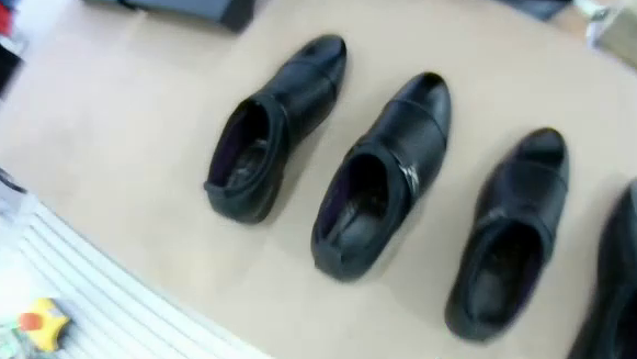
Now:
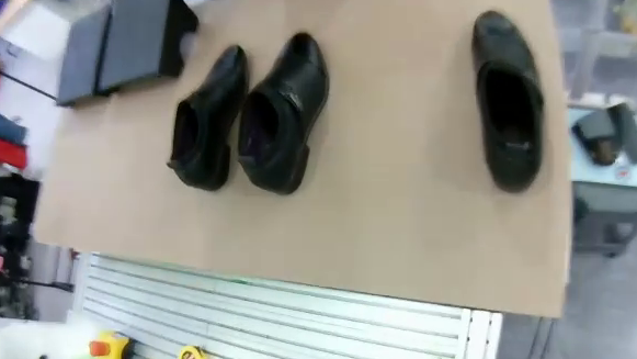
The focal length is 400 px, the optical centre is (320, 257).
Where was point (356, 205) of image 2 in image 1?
[423, 334]
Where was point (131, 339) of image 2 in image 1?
[69, 320]
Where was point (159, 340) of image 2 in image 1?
[102, 336]
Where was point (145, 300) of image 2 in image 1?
[97, 279]
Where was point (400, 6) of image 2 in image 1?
[554, 103]
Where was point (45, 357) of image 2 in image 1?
out of view
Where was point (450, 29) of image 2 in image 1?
[595, 166]
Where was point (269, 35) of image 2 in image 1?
[382, 44]
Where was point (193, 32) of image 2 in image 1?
out of view
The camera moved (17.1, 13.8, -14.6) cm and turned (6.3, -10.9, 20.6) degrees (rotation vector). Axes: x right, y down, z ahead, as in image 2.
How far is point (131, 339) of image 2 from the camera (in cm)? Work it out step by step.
Match in image 1: (69, 320)
Lens distortion: too large to triangulate
Depth by eye ≈ 86.1 cm
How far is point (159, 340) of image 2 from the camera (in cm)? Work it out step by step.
Match in image 1: (102, 336)
Lens distortion: too large to triangulate
Depth by eye ≈ 82.3 cm
